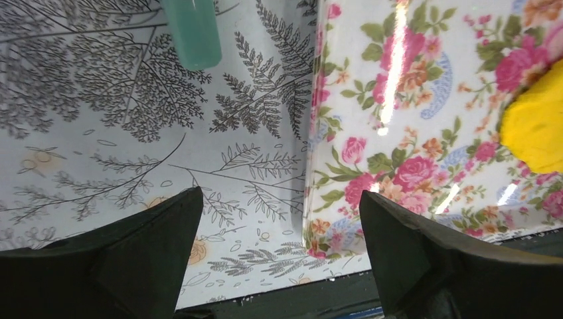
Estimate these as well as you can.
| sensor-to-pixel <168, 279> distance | 11.1 centimetres. |
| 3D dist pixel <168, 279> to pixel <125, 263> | 3.4 centimetres. |
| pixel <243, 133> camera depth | 16.6 centimetres. |
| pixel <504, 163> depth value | 21.4 centimetres. |
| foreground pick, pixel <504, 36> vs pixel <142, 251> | Pixel <142, 251>. |
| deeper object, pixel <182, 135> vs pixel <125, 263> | Pixel <182, 135>. |
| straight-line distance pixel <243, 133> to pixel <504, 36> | 16.1 centimetres. |
